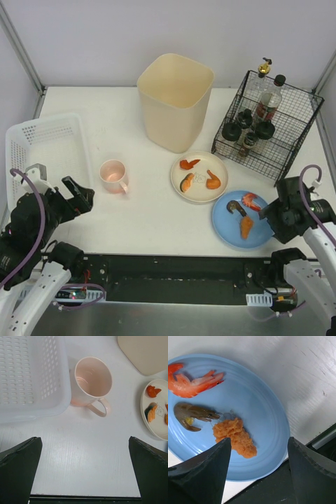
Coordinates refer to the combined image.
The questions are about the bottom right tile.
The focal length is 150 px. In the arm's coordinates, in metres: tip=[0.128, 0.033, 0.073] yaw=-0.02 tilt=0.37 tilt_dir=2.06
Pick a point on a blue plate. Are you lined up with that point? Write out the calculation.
Blue plate: pixel (251, 395)
Going straight down, the gripper lands at: (268, 410)
Gap right in the picture ~ -0.021 m
Gap up in the picture ~ 0.020 m
Picture right, in the arm's axes = (cos(yaw), sin(yaw)) = (cos(-0.02), sin(-0.02)) = (1.000, -0.020)
Picture up, in the arm's axes = (-sin(yaw), cos(yaw)) = (0.020, 1.000)
Move = gap right * picture right + gap up * picture up = -0.021 * (1.000, -0.020) + 0.020 * (0.020, 1.000) = (-0.021, 0.020) m
New position = tip + move = (0.128, 0.033) + (-0.021, 0.020) = (0.107, 0.053) m
Length of the move = sqrt((-0.021)**2 + 0.020**2) = 0.029 m
Lined up (within 0.02 m)? 0.029 >= 0.02, so no
